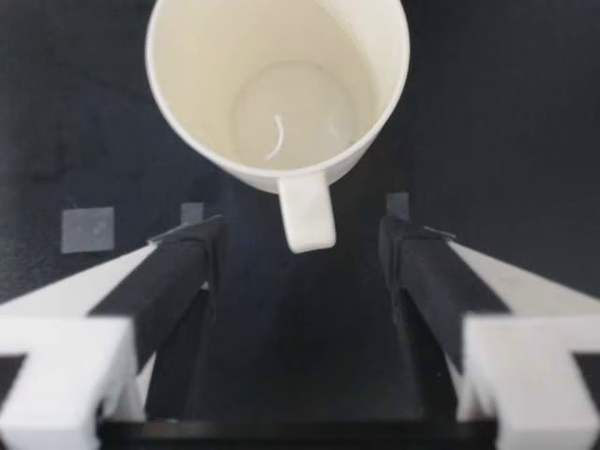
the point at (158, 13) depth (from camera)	18 centimetres
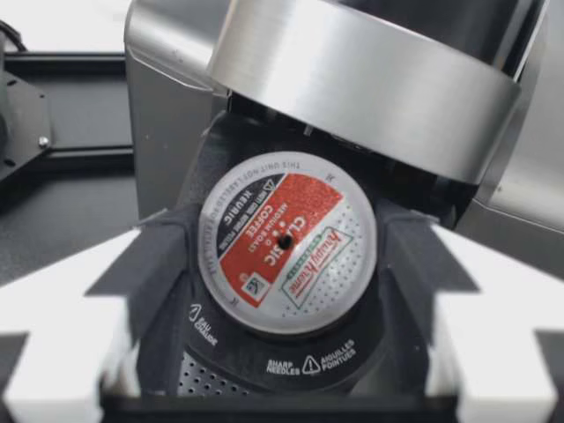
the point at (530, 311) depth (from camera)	7 centimetres
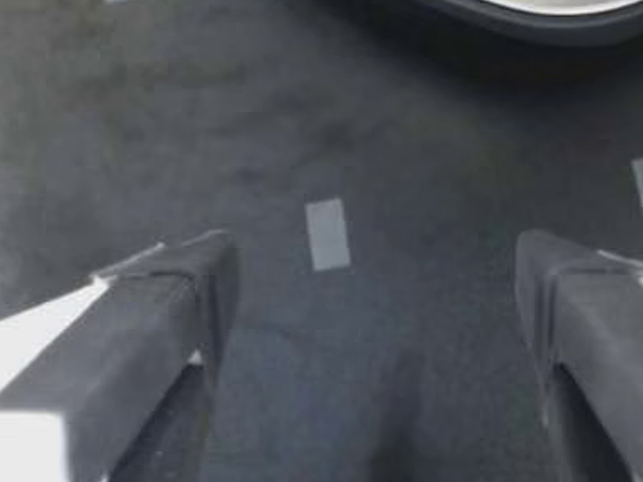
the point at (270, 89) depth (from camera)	31 centimetres
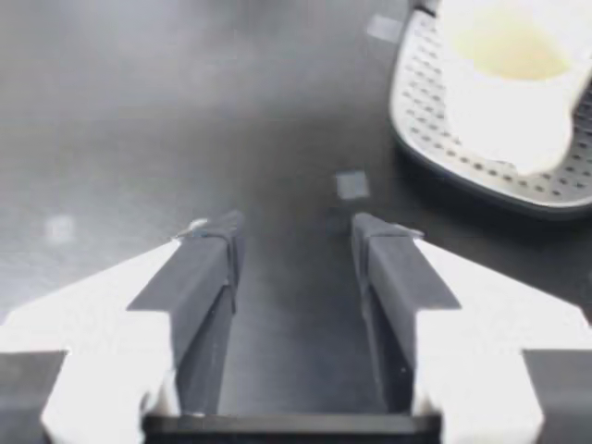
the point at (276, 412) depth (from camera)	35 centimetres
